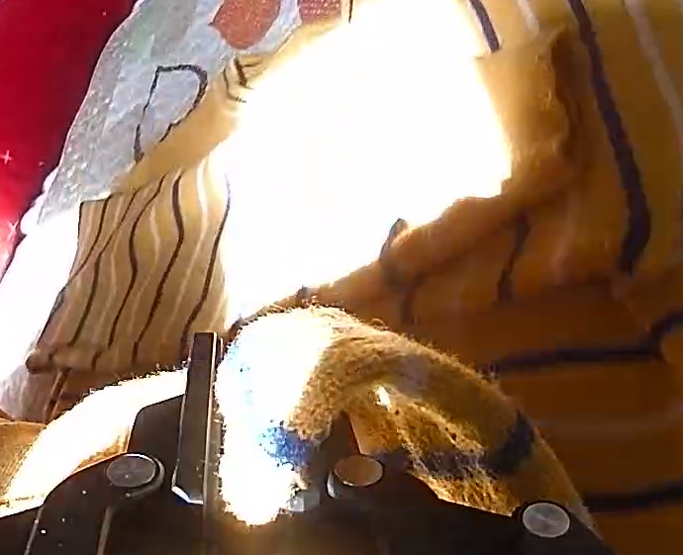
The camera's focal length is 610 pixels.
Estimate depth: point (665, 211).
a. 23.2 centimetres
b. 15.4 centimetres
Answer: b
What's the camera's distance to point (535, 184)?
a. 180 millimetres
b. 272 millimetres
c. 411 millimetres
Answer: a
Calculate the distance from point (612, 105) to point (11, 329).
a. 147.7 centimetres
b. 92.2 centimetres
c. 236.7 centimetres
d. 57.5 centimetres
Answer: d
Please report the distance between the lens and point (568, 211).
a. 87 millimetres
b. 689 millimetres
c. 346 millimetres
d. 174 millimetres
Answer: d
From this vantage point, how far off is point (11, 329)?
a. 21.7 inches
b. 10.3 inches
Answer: a
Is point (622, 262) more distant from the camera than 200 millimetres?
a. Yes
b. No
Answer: b
